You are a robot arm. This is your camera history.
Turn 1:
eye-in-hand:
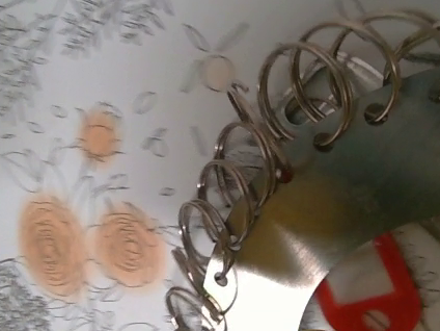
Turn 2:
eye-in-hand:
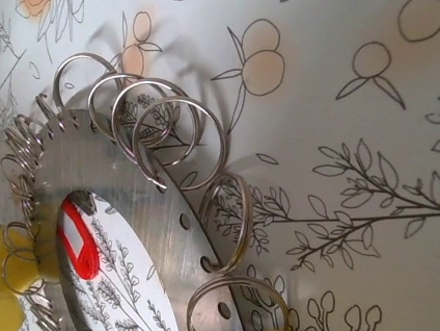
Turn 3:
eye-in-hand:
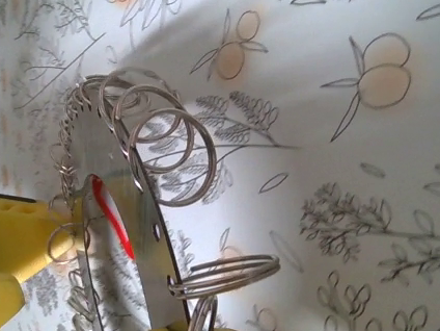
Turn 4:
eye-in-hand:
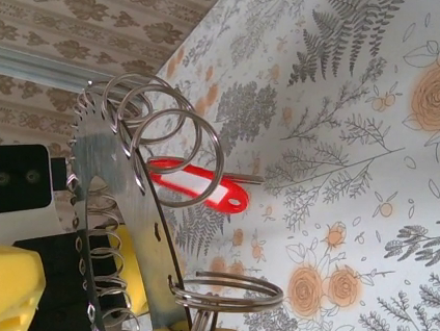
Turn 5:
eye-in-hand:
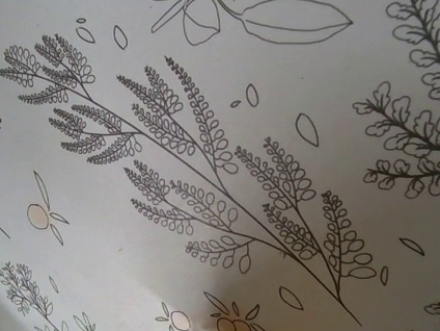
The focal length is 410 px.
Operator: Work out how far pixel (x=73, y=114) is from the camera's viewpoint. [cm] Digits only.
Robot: 10.4
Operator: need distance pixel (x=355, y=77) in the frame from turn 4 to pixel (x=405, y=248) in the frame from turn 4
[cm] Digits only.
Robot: 13.8
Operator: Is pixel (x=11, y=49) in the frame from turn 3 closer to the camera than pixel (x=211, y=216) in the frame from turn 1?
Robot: no
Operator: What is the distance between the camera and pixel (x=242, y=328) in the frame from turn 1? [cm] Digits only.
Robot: 11.1
